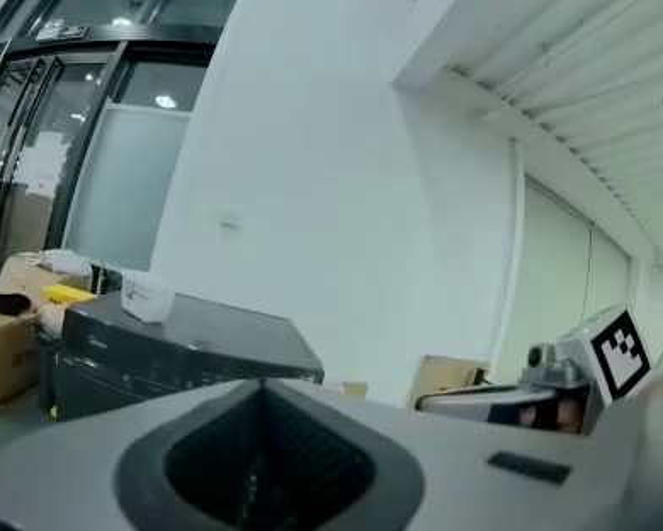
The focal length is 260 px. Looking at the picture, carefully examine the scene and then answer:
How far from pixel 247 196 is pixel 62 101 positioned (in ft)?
6.57

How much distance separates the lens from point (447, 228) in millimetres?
1656

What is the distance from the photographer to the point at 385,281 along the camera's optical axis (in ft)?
5.00

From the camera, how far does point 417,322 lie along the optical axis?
160.1cm

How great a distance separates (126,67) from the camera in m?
1.34

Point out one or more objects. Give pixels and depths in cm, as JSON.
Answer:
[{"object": "machine", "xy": [170, 344], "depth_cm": 41.2}]

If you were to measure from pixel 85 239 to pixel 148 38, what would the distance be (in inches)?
67.28

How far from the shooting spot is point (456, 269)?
1682 millimetres

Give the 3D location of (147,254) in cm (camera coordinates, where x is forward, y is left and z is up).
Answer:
(141.9, 122.0, 7.0)

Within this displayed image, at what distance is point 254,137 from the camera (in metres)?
1.29

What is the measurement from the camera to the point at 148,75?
4.715 feet

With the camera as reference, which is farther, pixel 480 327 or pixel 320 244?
pixel 480 327

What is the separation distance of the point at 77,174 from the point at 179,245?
1.17 metres

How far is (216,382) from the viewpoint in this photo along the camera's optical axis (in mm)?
435

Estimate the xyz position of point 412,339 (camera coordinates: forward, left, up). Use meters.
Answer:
(1.595, -0.505, -0.449)

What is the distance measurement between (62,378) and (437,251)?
182.0 cm
